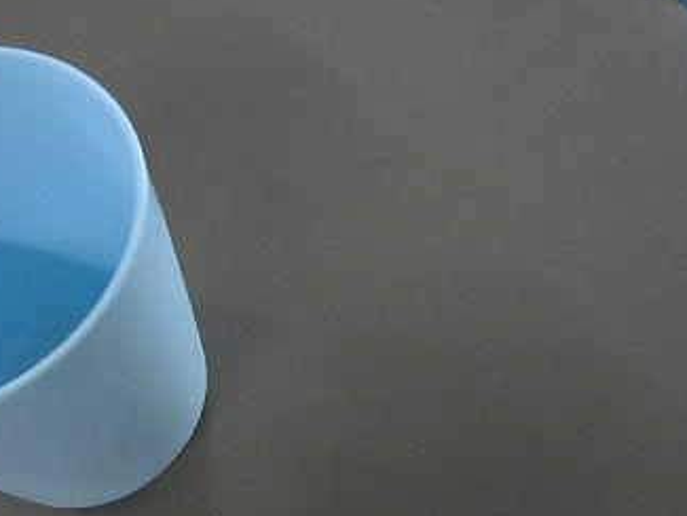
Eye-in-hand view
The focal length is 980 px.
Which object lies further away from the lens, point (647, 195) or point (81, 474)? Point (647, 195).
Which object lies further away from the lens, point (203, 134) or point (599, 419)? Point (203, 134).
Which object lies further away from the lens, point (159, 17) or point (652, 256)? Point (159, 17).
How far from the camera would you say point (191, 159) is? 10.7 inches.
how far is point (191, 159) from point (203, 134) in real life 0.3 inches.
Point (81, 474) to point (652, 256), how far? 5.5 inches.
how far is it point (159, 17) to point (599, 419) 7.0 inches.
